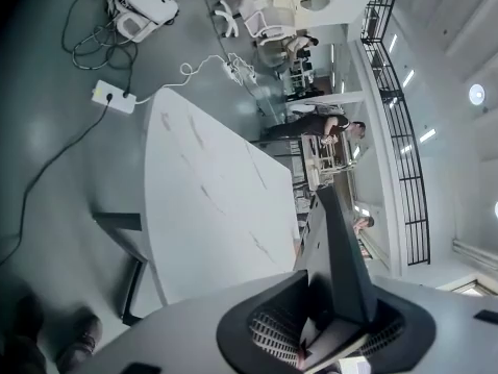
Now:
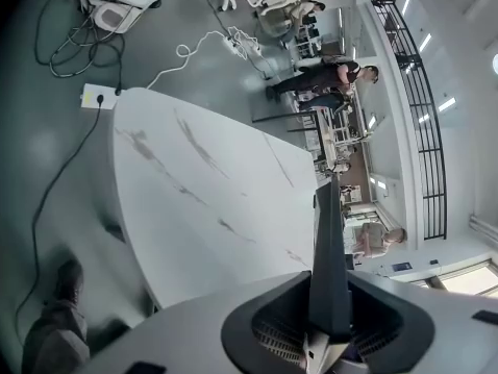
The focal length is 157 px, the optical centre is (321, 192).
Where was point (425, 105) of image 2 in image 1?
[406, 136]
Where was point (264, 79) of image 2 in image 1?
[256, 106]
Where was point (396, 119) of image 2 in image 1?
[378, 149]
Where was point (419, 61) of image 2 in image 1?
[401, 96]
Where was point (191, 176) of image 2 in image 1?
[190, 151]
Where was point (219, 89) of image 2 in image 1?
[214, 109]
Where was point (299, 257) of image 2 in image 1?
[267, 251]
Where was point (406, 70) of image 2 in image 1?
[390, 104]
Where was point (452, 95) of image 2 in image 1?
[432, 127]
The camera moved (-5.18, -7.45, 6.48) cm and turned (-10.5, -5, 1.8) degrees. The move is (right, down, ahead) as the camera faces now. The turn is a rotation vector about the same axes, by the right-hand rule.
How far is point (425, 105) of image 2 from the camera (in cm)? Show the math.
In image 1: (406, 136)
Lens distortion: too large to triangulate
Estimated depth: about 353.5 cm
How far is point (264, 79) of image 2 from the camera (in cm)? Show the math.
In image 1: (256, 106)
Lens distortion: too large to triangulate
Estimated depth: about 191.6 cm
